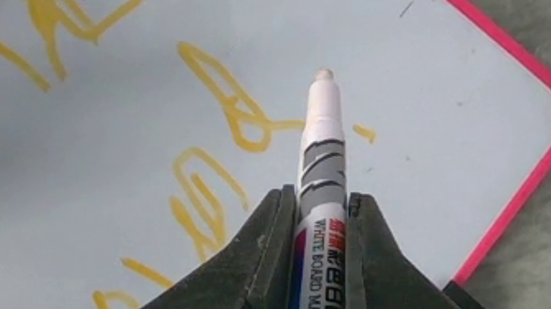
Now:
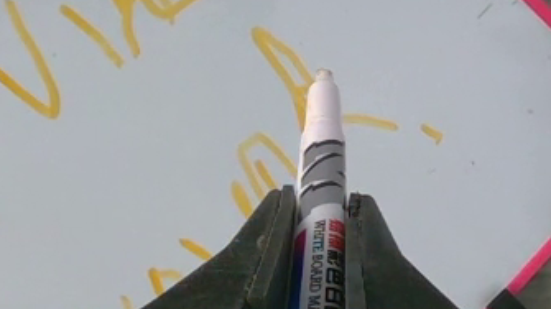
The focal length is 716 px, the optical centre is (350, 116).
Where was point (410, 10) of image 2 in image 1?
[332, 14]
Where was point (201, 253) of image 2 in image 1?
[144, 271]
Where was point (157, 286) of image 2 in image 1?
[106, 306]
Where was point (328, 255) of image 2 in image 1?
on the gripper
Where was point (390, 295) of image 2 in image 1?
on the gripper
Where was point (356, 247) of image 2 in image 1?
on the gripper
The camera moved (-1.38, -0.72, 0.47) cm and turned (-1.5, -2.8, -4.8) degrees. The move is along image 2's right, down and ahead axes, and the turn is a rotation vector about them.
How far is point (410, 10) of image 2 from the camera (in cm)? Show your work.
Same point in image 1: (332, 14)
Lens distortion: small
Without the rotation = (332, 14) rotated by (1.5, 2.8, 4.8) degrees = (376, -5)
Shift in x = 376 - 410 = -34 px
Pixels from centre = 376 - 350 = 26 px
Depth = (focal length × move right - pixels from centre × move ahead) / shift = (716 × (-1.38) - 26 × 0.47) / (-34) = (-988.08 - 12.22) / (-34) = -1000.3 / (-34) = 29.4 cm
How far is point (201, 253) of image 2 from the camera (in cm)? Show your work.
Same point in image 1: (144, 271)
Lens distortion: small
Without the rotation = (144, 271) rotated by (1.5, 2.8, 4.8) degrees = (171, 234)
Shift in x = 171 - 201 = -30 px
Pixels from centre = 171 - 350 = -179 px
Depth = (focal length × move right - pixels from centre × move ahead) / shift = (716 × (-1.38) - (-179) × 0.47) / (-30) = (-988.08 - (-84.13)) / (-30) = -903.95 / (-30) = 30.1 cm
